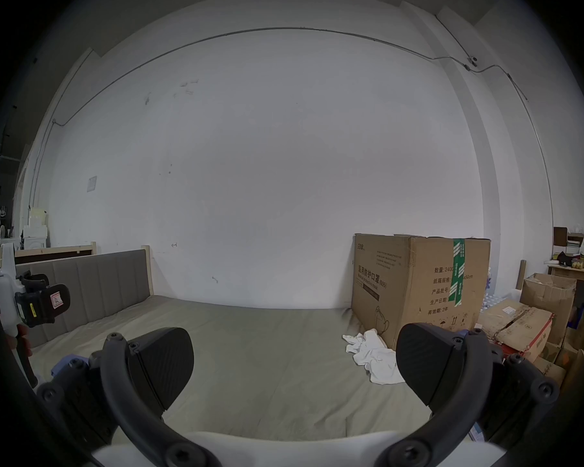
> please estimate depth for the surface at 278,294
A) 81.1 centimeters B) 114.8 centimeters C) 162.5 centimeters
B
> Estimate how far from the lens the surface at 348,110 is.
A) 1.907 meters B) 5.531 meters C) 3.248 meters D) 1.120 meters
D
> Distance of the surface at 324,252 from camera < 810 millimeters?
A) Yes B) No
B
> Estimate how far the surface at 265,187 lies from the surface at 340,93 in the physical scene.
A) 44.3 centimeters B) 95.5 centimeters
B
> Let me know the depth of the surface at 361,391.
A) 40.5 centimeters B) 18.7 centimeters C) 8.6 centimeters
A
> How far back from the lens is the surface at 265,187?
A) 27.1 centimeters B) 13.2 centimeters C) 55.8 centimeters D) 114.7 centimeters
D
